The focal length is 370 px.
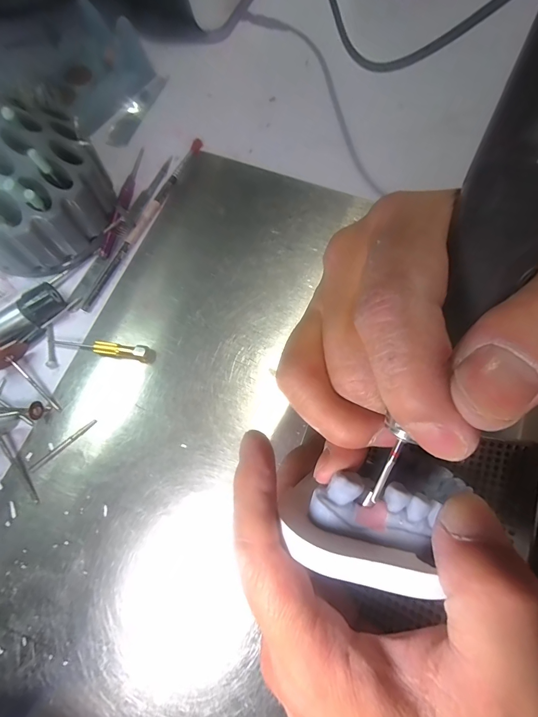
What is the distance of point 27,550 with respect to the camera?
196 millimetres

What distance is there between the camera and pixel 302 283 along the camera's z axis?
243 mm

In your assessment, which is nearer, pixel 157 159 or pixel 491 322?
pixel 491 322

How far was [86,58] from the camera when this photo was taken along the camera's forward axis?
0.985 ft

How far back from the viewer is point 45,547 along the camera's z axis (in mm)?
196

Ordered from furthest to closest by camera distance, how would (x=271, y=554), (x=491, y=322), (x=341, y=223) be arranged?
1. (x=341, y=223)
2. (x=271, y=554)
3. (x=491, y=322)

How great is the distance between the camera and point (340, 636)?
0.11 metres

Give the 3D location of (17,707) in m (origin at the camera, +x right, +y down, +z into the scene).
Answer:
(-0.120, 0.166, 0.174)

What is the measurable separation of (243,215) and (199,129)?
92 mm

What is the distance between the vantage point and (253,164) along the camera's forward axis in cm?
28.1

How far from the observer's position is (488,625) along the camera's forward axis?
0.09m

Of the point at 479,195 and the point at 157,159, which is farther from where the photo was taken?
the point at 157,159

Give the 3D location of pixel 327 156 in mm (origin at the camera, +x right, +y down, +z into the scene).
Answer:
(45, -157, 283)

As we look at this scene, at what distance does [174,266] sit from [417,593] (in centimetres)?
22.1

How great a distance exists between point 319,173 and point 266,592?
271mm

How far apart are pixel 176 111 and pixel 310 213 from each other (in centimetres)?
14.8

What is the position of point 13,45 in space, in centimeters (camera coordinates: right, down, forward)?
(-22.6, -27.7, 32.3)

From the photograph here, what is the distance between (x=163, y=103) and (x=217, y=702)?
403 mm

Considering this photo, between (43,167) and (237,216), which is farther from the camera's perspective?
(237,216)

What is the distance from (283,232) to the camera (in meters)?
0.26

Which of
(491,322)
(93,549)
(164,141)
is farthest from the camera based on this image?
(164,141)

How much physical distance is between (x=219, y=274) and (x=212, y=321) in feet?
0.11

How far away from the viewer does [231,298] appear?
0.24 meters
